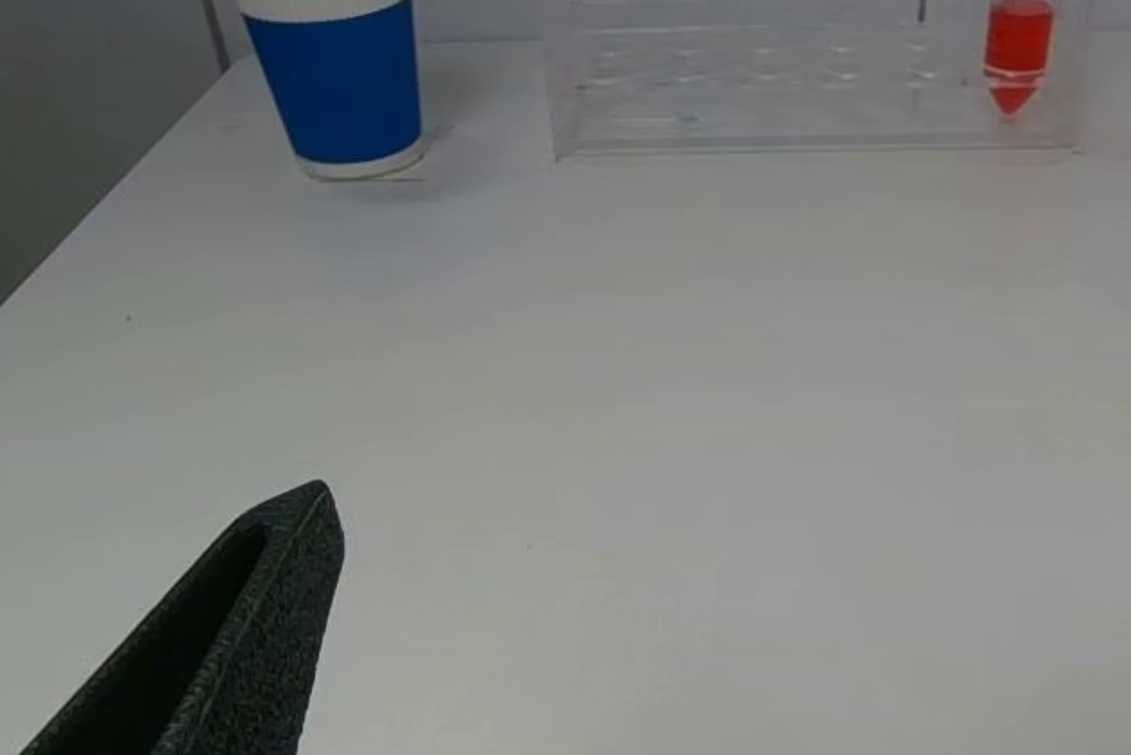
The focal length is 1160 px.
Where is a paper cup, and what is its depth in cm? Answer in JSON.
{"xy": [325, 6], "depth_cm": 46.3}
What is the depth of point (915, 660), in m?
0.289
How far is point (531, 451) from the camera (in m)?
0.361
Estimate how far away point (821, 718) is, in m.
0.277
